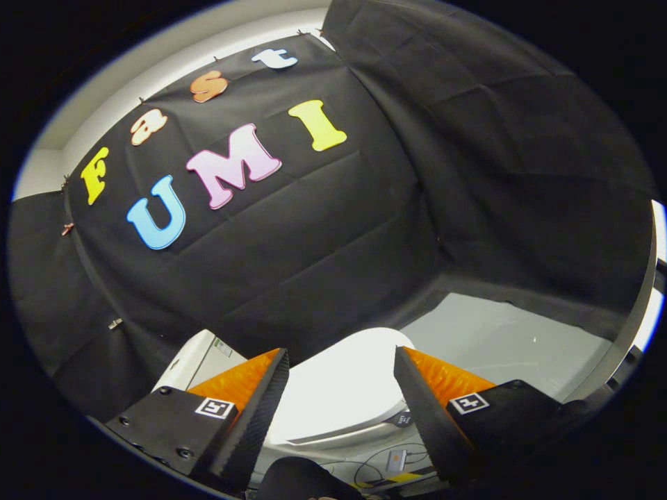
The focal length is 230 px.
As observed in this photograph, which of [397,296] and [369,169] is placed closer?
[369,169]

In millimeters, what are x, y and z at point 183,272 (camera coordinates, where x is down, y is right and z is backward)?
(104, -656, -833)

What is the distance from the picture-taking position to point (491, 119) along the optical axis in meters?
0.48

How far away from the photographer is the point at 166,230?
80.5 centimetres

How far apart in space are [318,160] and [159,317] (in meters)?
1.13

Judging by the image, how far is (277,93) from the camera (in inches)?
31.17

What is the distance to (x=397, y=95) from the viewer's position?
73.4 centimetres

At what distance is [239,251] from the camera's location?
86.9 cm

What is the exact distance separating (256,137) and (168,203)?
0.50 m

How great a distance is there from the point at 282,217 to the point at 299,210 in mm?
75

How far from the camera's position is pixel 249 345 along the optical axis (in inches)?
37.40

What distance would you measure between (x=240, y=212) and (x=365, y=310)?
2.464 ft

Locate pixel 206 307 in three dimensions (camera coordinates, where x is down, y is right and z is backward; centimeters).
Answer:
(28.6, -57.4, -87.6)

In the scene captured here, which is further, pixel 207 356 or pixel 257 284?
pixel 257 284

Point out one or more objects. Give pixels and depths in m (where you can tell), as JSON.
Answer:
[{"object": "small square marker tag", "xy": [214, 407]}, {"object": "toilet lid", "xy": [341, 392]}, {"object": "white toilet tank", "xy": [199, 357], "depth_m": 0.404}, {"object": "black cloth wall", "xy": [321, 263], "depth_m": 0.946}]

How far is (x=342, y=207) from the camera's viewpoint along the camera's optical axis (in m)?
0.92

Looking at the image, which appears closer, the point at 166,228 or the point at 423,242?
the point at 166,228

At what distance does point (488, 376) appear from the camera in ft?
1.57
